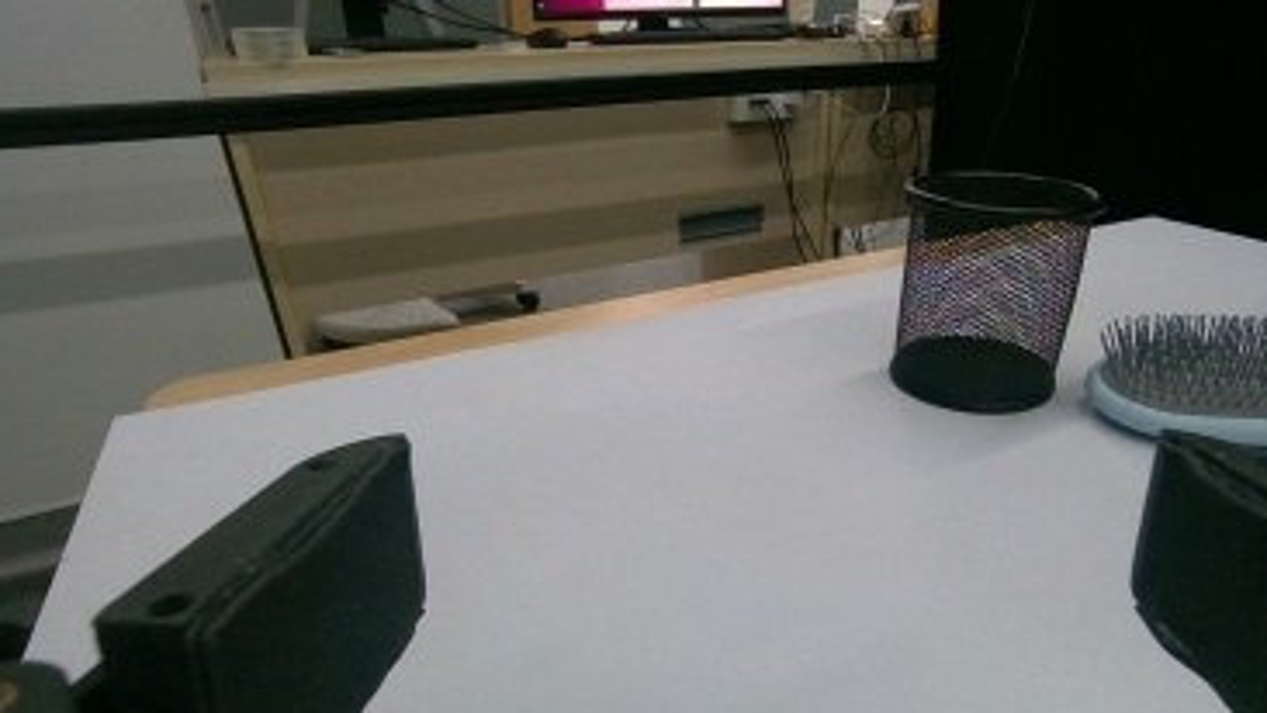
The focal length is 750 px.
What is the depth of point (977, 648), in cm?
22.8
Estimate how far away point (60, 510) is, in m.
1.268
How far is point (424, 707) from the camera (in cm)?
21.2
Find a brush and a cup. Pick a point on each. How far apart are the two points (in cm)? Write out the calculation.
Brush: at (1265, 382), depth ≈ 34.5 cm
Cup: at (998, 223), depth ≈ 31.9 cm
Difference across the image ≈ 15.0 cm
Depth difference = 34.5 − 31.9 = 2.6 cm
Straight-line distance = √(difference across the image² + depth difference²) = √(15.0² + 2.6²) = 15.2 cm
